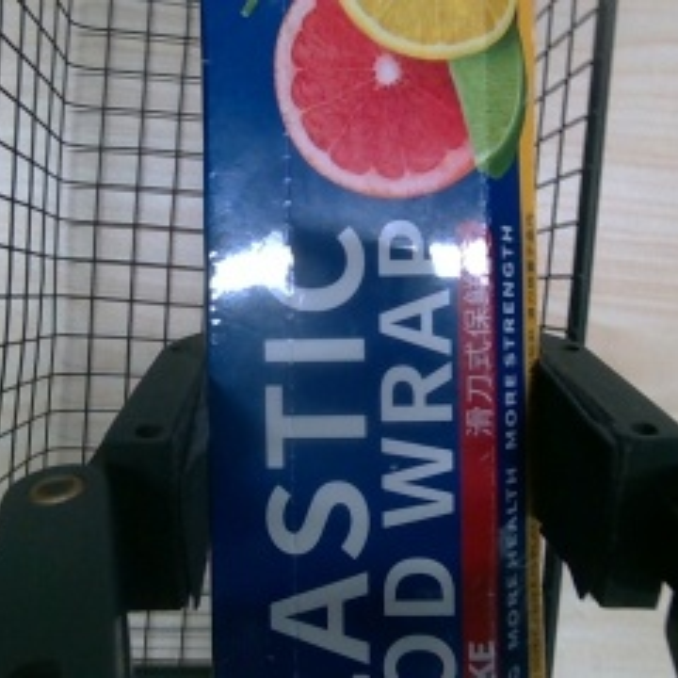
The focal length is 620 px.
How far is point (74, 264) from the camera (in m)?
0.211
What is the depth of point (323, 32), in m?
0.084
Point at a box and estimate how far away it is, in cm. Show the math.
Position in the image: (371, 221)
Opposite edges: (211, 339), (533, 337)
Apparent size = √((533 - 211)² + (339 - 337)²) = 322 px
Physical size ≈ 4.5 cm
Depth = focal length · physical size / apparent size = 620 · 4.5 / 322 = 8.7 cm
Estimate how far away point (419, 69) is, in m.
0.084
